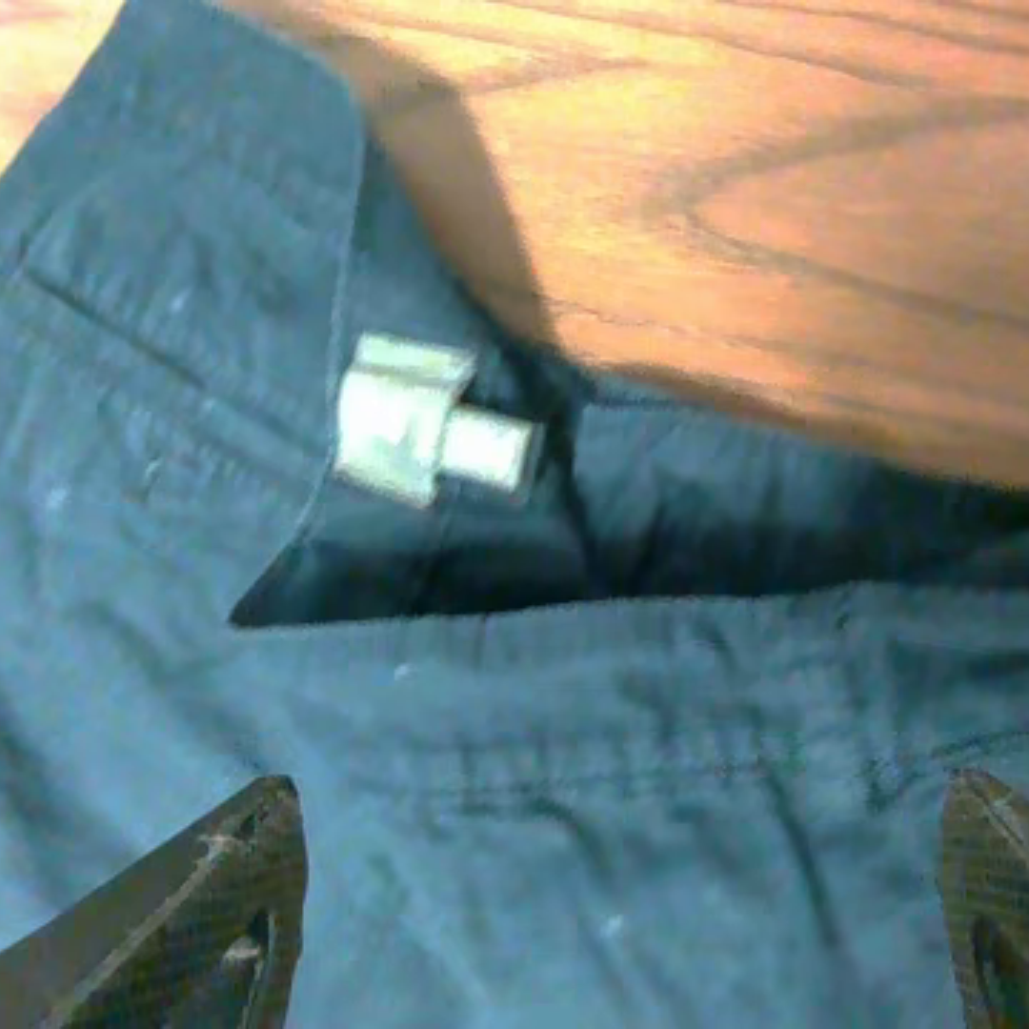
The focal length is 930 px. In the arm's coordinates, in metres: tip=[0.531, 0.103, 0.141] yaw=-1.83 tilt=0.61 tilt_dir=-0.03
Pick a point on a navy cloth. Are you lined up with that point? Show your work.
Navy cloth: pixel (618, 696)
Going straight down, the gripper lands at: (706, 744)
Offset right in the picture ≈ -0.022 m
Offset up in the picture ≈ 0.012 m
Picture right, in the arm's axes = (cos(yaw), sin(yaw)) = (cos(-1.83), sin(-1.83)) = (-0.256, -0.967)
Picture up, in the arm's axes = (-sin(yaw), cos(yaw)) = (0.967, -0.256)
Move = offset right * picture right + offset up * picture up = -0.022 * (-0.256, -0.967) + 0.012 * (0.967, -0.256) = (0.017, 0.018) m
Goal = tip + move = (0.531, 0.103) + (0.017, 0.018) = (0.548, 0.121) m
Length of the move = sqrt(0.017^2 + 0.018^2) = 0.025 m
Lined up (within 0.02 m)? 0.025 >= 0.02, so no
